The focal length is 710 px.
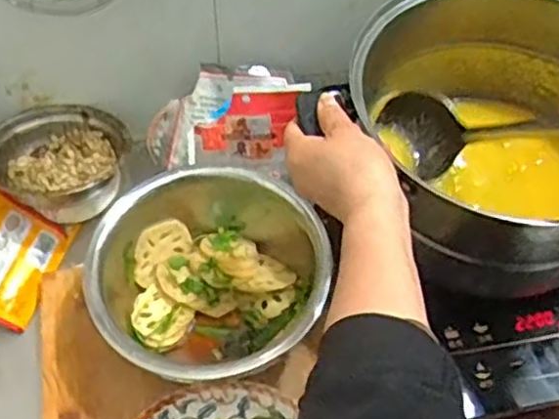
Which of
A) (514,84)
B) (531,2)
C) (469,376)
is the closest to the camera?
(469,376)

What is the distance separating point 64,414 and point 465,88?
0.527 meters

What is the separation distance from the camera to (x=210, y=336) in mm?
681

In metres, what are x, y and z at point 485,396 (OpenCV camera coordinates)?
(0.181, 0.164, 0.622)

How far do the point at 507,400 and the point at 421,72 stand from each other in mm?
343

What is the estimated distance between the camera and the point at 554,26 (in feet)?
2.303

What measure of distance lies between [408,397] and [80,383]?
0.447 meters

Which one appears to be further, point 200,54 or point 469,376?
point 200,54

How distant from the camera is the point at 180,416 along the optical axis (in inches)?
24.66

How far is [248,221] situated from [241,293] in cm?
9.0

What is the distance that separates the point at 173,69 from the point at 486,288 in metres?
0.420

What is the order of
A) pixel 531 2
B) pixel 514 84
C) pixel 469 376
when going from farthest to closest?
pixel 514 84, pixel 531 2, pixel 469 376

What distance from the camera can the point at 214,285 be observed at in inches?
26.94

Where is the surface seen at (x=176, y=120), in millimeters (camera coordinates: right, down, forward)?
(-106, -91, 731)

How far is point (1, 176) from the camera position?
717 millimetres

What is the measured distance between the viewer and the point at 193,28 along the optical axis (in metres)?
0.774

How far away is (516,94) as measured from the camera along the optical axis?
0.768 metres

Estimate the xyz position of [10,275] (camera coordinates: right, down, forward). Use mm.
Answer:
(-270, 67, 726)

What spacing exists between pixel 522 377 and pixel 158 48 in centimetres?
51.5

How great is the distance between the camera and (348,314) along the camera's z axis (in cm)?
36.8

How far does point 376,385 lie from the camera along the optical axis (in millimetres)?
309

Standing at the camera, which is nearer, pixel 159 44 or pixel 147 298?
pixel 147 298

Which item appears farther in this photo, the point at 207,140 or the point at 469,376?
the point at 207,140
